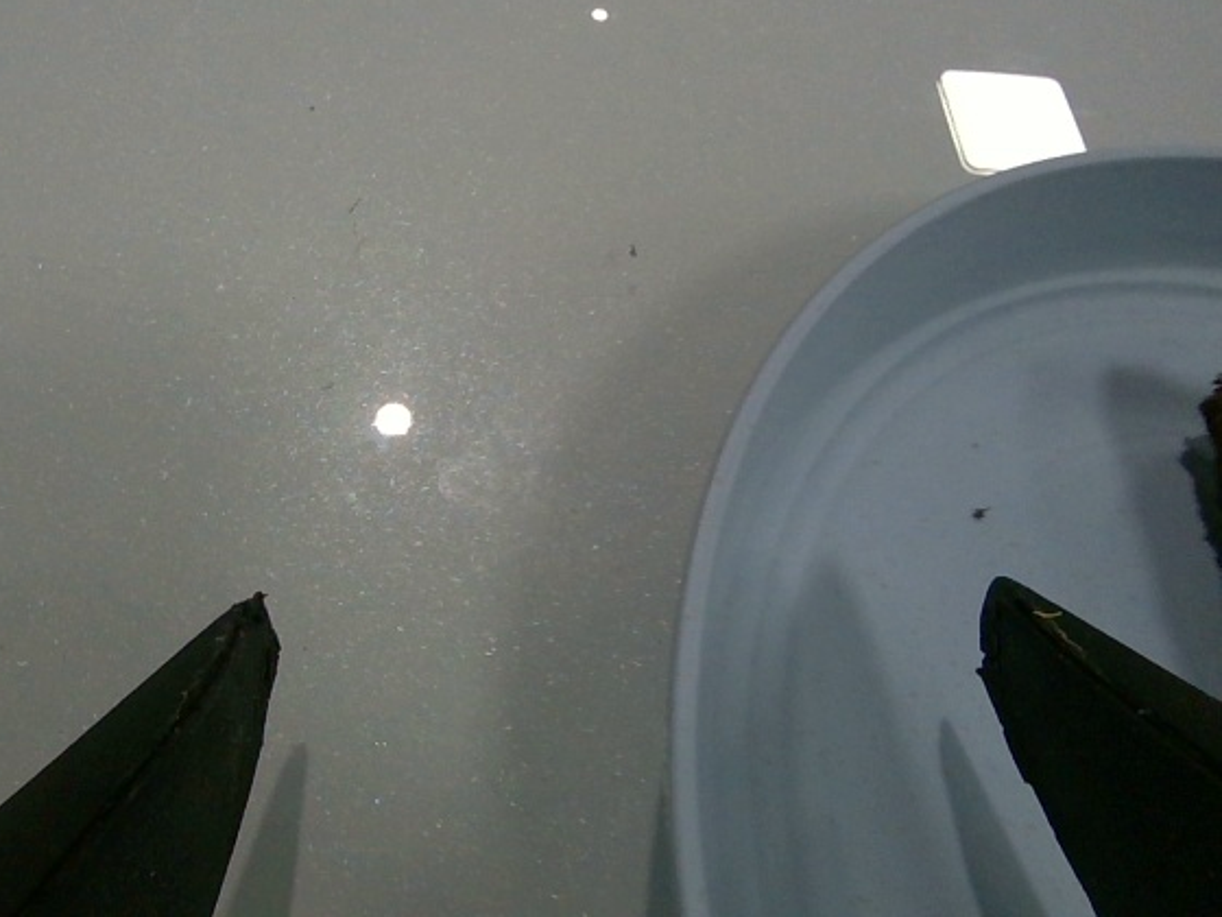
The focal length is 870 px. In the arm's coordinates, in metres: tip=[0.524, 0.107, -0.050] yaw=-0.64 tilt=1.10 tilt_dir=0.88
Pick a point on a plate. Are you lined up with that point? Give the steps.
Plate: at (873, 527)
Where the gripper would land if it went straight down: (559, 665)
Gap right in the picture ≈ 0.047 m
Gap up in the picture ≈ 0.020 m
Picture right, in the arm's axes = (cos(yaw), sin(yaw)) = (cos(-0.64), sin(-0.64)) = (0.802, -0.597)
Picture up, in the arm's axes = (-sin(yaw), cos(yaw)) = (0.597, 0.802)
Move = gap right * picture right + gap up * picture up = 0.047 * (0.802, -0.597) + 0.020 * (0.597, 0.802) = (0.050, -0.012) m
New position = tip + move = (0.524, 0.107) + (0.050, -0.012) = (0.574, 0.095) m
Distance to move = sqrt(0.050^2 + (-0.012)^2) = 0.051 m
Lined up (within 0.02 m)? 0.051 >= 0.02, so no
